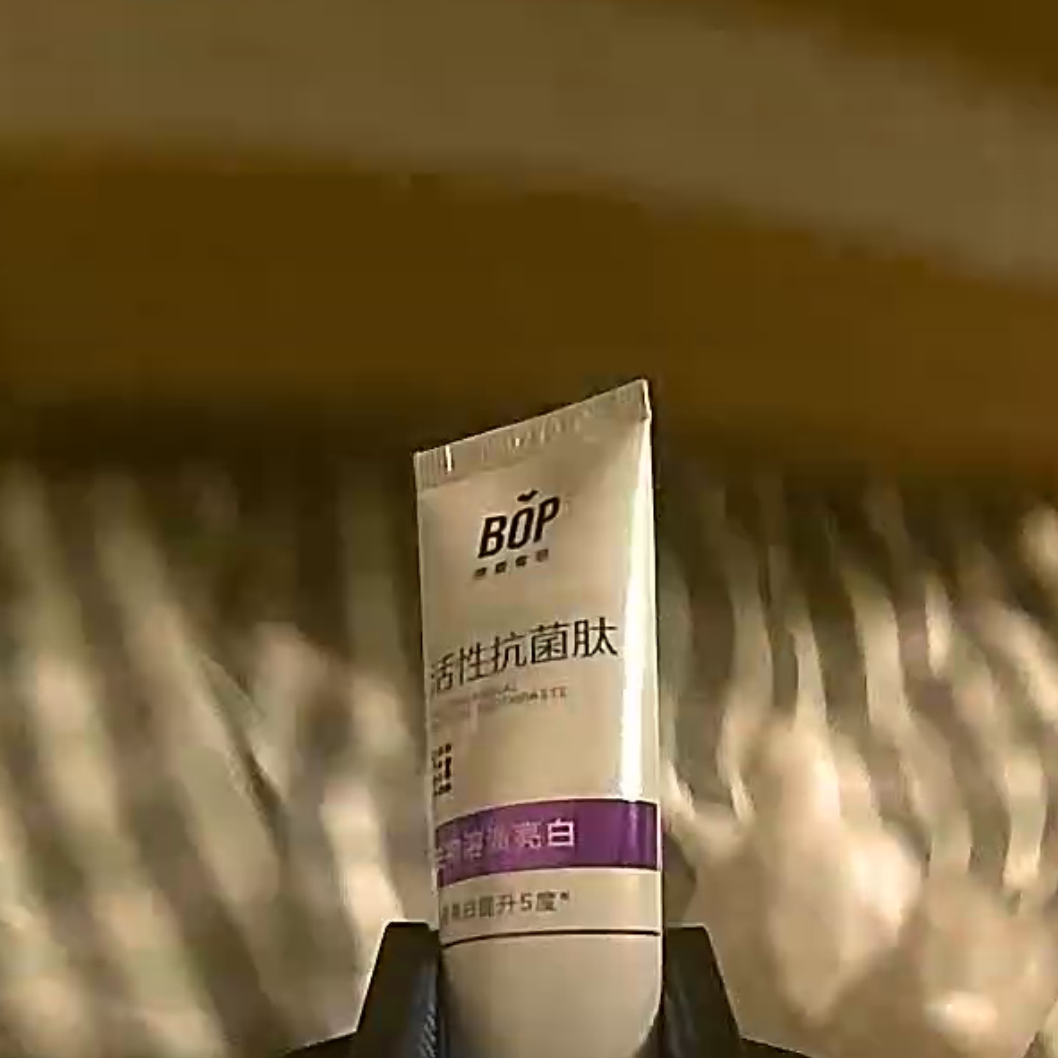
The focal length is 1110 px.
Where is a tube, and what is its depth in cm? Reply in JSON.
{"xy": [537, 520], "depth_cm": 10.6}
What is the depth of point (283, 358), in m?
0.154
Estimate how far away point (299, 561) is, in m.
0.179
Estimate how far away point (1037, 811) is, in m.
0.185
